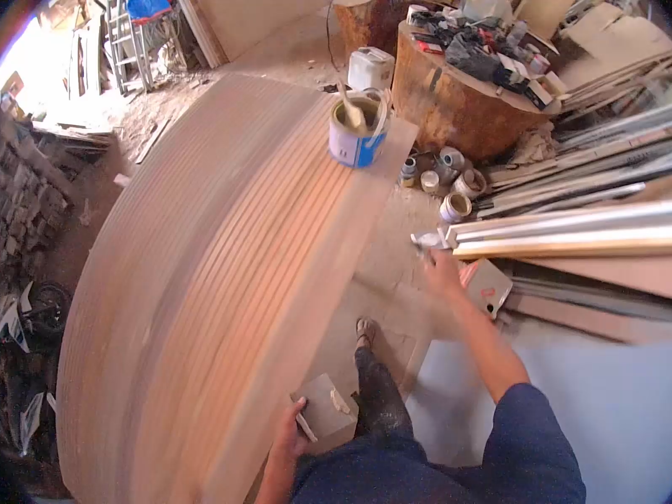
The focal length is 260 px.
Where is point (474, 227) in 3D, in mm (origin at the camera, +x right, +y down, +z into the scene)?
(790, -144, 1334)

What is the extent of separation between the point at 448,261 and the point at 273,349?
0.439m

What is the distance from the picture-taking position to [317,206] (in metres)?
0.675

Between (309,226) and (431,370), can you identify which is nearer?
(309,226)

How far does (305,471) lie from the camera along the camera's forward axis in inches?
13.98

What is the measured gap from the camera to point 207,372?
0.533m

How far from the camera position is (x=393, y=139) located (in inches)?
28.83

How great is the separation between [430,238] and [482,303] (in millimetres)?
486

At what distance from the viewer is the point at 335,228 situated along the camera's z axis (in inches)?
26.13

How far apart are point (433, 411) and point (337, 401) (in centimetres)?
70.5

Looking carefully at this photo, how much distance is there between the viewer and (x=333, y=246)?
2.125ft

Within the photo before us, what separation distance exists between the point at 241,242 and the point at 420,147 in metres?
1.221

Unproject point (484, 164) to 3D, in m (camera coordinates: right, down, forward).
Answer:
(0.857, -0.520, 1.271)

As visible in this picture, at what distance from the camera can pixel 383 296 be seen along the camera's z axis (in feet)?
4.525

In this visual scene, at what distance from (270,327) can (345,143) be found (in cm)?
49.6

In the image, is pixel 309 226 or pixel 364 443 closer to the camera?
pixel 364 443

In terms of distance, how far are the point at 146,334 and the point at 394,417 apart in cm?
69.8

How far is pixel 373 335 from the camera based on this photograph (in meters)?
1.200

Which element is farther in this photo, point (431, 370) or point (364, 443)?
point (431, 370)

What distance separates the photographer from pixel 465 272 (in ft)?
3.934

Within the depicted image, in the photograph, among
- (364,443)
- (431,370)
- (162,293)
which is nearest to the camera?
(364,443)

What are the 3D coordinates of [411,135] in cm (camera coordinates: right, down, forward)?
(24.1, -38.3, 75.6)

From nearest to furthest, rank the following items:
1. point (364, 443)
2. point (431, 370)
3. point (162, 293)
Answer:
point (364, 443) < point (162, 293) < point (431, 370)
